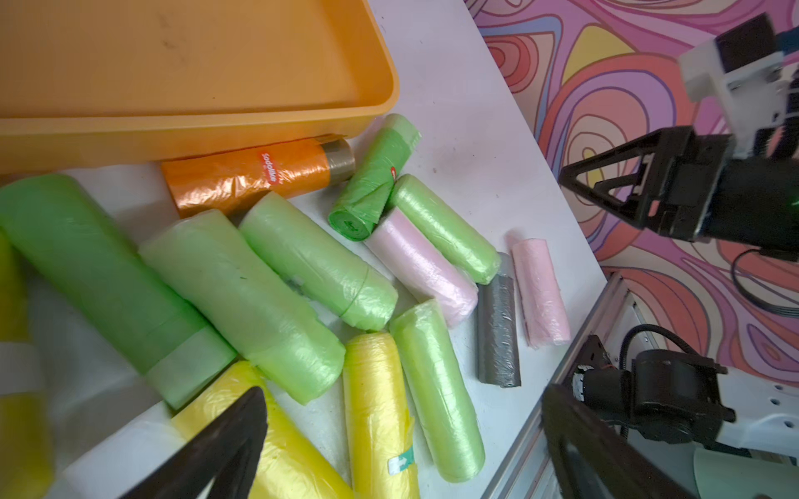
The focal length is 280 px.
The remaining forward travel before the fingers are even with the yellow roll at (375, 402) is 3.1 in.
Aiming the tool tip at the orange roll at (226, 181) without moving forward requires 5.1 in left and 1.4 in up.
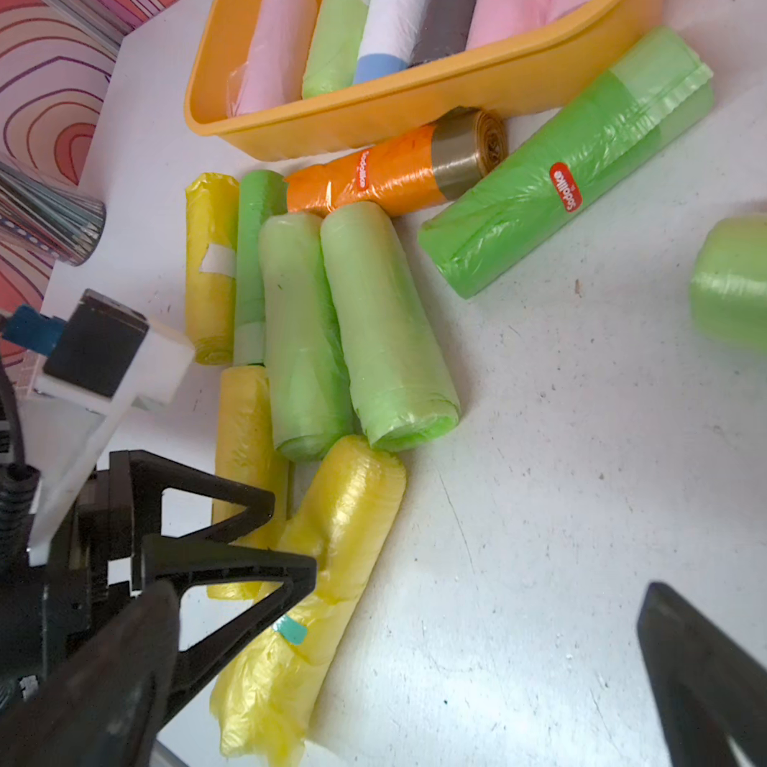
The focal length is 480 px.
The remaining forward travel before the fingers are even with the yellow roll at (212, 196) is 13.2 in.
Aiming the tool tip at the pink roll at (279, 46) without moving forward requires 4.3 in left and 4.3 in up.
